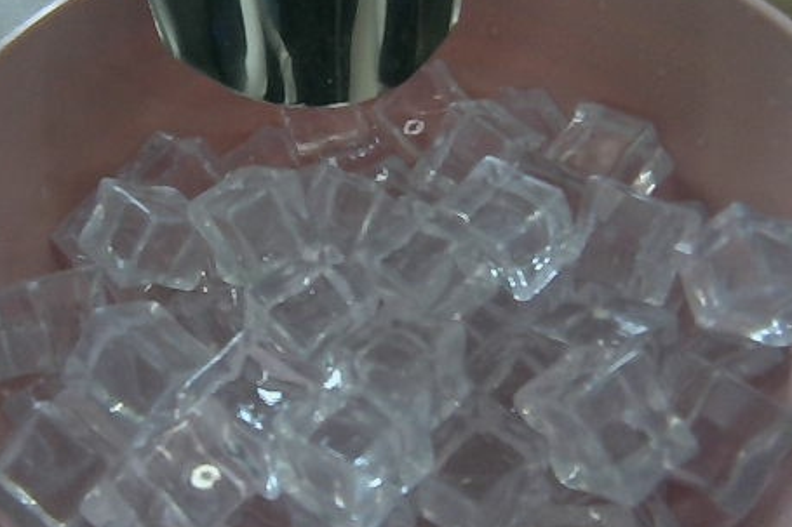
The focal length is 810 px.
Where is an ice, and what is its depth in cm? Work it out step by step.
Position in the image: (761, 280)
Endpoints: (748, 336), (782, 219)
Span in pixels = sqrt((782 - 748)**2 + (336 - 219)**2) = 122 px
Real span ~ 2.8 cm
Depth = focal length * real span / span in pixels = 810 * 2.8 / 122 = 18.6 cm
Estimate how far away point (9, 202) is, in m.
0.207
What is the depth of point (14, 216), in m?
0.210
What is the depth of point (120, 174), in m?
0.232
